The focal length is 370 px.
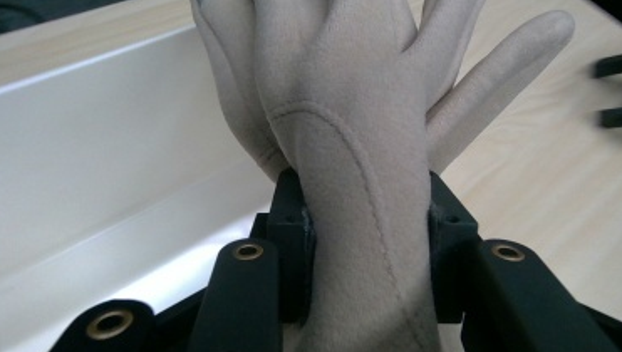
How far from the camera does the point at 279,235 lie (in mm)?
81

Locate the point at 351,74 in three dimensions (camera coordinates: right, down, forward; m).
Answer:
(0.010, -0.026, 0.093)

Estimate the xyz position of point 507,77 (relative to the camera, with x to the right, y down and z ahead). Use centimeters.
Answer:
(7.4, -3.7, 13.3)

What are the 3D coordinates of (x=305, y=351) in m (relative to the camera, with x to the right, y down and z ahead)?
(-0.001, 0.039, 0.082)

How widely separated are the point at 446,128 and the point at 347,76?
46mm

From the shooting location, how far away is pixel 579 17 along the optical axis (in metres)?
0.500

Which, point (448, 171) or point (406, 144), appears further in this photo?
point (448, 171)

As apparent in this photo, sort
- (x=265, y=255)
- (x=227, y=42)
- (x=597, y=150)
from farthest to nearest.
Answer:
(x=597, y=150), (x=227, y=42), (x=265, y=255)

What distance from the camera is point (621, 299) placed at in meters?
0.309

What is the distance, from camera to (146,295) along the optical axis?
0.267 metres

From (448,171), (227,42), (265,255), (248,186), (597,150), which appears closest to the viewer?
(265,255)

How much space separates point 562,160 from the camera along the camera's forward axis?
1.226ft

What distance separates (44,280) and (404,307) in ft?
0.917

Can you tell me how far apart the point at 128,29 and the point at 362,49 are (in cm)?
37.7

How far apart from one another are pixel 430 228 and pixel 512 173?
12.83 inches

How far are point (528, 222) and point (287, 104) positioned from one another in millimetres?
325

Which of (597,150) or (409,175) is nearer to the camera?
(409,175)

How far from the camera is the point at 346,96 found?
0.091 meters

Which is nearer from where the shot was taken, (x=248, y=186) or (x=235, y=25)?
(x=235, y=25)

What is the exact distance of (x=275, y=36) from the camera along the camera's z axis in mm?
105

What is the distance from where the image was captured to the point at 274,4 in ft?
0.363

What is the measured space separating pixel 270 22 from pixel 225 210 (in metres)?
0.212

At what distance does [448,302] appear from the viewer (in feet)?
0.265
